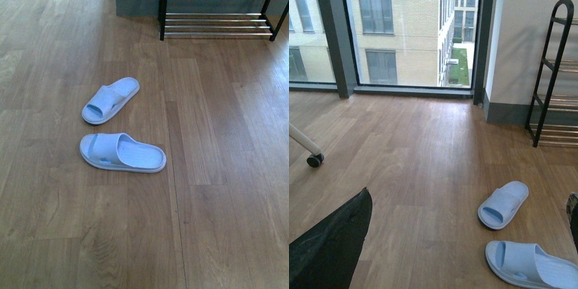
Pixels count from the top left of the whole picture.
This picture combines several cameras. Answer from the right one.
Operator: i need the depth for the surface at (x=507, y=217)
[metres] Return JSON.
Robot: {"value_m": 0.678}
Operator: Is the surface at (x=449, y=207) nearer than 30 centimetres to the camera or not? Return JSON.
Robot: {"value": false}
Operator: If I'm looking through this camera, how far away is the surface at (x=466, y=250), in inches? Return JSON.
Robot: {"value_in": 24.8}
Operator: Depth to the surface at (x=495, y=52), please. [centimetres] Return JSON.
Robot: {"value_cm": 115.7}
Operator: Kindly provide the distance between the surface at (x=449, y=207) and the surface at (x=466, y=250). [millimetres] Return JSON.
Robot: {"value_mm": 157}
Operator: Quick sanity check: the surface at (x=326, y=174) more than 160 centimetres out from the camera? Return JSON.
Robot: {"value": false}
